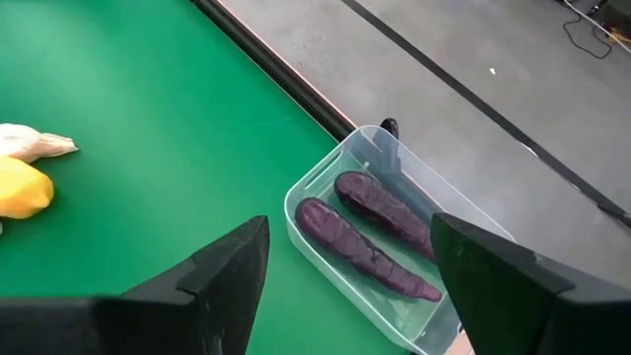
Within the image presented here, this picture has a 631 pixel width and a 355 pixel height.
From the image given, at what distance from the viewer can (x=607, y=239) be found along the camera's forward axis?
4.495 ft

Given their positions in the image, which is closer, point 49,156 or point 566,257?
point 49,156

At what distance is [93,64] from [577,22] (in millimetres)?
2686

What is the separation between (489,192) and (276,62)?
50.11 inches

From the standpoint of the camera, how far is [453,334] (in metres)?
0.289

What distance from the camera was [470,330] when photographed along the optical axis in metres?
0.083

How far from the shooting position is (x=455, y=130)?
1.502 metres

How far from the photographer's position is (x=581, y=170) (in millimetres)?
1509

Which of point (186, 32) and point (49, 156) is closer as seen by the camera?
point (49, 156)

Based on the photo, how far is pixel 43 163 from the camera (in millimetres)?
339

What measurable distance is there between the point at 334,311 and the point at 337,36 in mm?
1597

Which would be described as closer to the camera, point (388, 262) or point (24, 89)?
point (388, 262)

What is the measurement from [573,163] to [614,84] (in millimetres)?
725

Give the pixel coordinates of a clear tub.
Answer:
[315, 191]

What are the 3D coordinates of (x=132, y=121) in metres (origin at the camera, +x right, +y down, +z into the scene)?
(-0.216, -0.067, 0.376)

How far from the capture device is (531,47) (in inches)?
72.64

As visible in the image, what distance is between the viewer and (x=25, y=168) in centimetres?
29.2

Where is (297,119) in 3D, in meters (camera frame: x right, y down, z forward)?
(-0.023, -0.075, 0.413)
